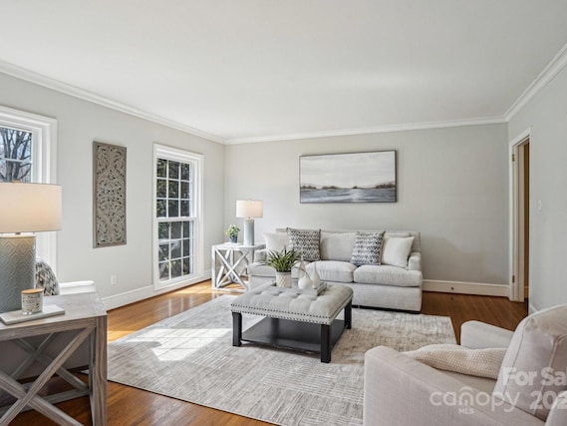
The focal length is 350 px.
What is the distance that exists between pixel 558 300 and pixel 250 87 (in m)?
3.43

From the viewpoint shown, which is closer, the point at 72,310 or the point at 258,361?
the point at 72,310

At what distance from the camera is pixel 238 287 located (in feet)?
17.3

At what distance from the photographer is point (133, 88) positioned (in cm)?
363

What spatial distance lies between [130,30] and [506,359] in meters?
2.82

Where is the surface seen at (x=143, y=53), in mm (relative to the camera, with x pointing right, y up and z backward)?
(-1113, 1273, -2810)

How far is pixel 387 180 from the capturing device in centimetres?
520

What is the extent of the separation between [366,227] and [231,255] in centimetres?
212

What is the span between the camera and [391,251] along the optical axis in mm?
4451

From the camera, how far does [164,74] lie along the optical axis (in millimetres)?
3248

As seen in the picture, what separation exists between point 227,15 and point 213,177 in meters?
3.90

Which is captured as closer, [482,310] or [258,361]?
[258,361]

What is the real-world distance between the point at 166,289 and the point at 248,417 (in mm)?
3280

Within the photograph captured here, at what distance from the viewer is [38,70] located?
10.4 feet

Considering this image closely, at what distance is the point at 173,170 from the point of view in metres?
5.26

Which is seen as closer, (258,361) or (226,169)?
(258,361)

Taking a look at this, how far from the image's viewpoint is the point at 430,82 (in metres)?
3.42

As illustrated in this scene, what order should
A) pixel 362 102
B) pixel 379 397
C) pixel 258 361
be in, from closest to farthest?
pixel 379 397, pixel 258 361, pixel 362 102

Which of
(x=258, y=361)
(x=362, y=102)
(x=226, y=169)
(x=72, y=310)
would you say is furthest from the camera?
(x=226, y=169)

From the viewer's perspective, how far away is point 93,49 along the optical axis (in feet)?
8.99

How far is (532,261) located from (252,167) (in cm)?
420

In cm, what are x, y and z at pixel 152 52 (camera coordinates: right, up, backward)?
(-104, 127, -279)

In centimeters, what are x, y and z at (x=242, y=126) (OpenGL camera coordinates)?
(-61, 129, -523)
